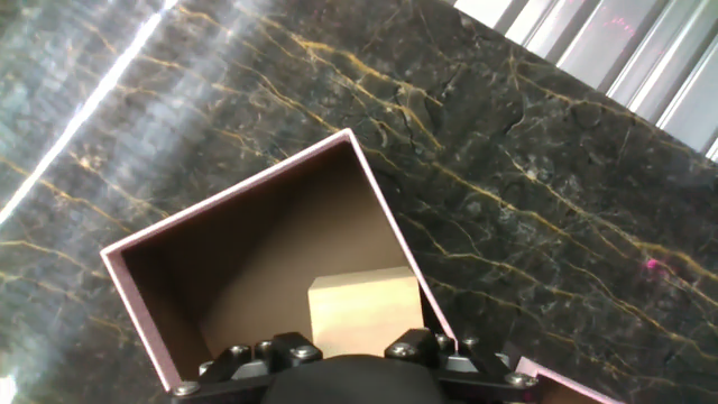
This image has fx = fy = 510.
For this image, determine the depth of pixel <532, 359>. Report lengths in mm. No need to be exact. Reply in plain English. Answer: It's about 328 millimeters away.
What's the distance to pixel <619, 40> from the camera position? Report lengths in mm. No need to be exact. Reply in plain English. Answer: I'd estimate 340 millimeters.
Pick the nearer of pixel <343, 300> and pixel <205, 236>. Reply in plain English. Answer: Pixel <343, 300> sits closer.
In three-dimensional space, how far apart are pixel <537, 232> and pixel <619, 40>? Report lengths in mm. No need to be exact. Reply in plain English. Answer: 140 millimeters
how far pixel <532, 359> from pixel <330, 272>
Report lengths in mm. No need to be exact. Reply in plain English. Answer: It's about 142 millimeters.
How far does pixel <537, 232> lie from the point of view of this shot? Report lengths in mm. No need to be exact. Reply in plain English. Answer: Pixel <537, 232> sits about 332 millimeters away.
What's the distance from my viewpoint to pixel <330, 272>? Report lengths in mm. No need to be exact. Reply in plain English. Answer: It's roughly 330 millimeters from the lens.
